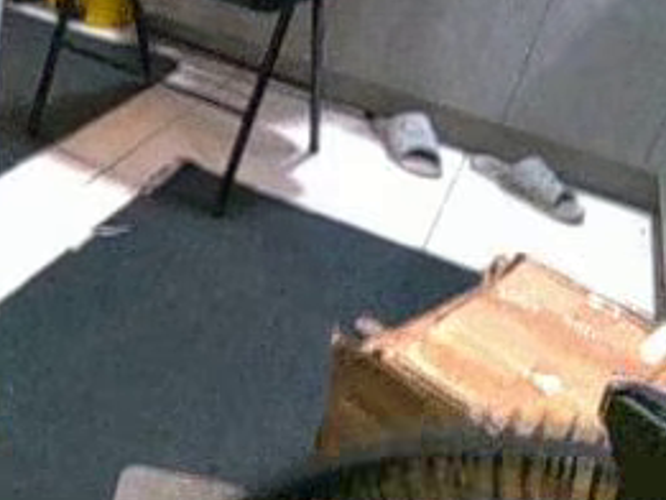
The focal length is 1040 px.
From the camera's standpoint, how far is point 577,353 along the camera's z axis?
48.23 inches

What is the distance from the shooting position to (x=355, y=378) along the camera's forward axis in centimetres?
116.7

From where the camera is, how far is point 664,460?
10.4 cm

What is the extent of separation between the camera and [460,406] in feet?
3.608
